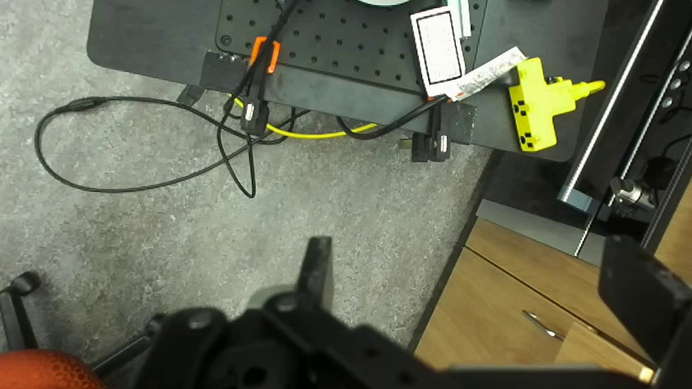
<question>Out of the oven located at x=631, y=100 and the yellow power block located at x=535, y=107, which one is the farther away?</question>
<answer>The oven</answer>
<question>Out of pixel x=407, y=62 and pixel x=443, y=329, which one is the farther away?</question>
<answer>Pixel x=443, y=329</answer>
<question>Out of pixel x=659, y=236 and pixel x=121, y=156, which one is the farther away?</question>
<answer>Pixel x=121, y=156</answer>
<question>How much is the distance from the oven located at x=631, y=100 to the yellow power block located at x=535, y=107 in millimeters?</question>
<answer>304 mm</answer>
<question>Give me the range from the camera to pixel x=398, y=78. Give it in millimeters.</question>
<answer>605 mm</answer>
